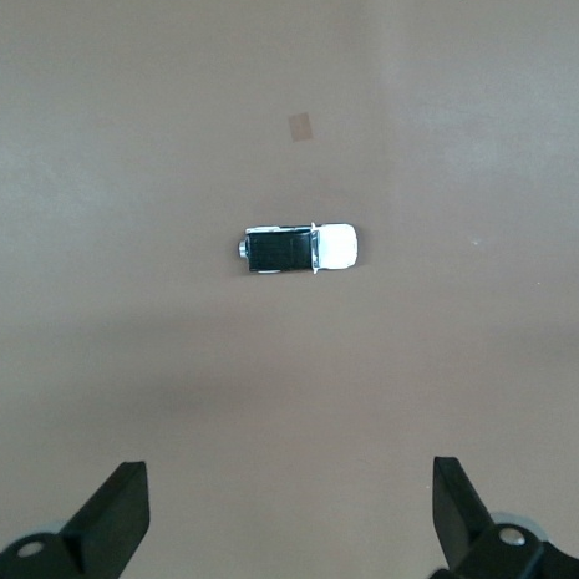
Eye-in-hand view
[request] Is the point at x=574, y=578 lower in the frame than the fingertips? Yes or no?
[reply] yes
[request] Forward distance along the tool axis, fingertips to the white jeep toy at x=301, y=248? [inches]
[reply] 15.3
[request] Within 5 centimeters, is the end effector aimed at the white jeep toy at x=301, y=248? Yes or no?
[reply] no
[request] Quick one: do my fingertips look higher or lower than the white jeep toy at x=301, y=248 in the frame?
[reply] lower
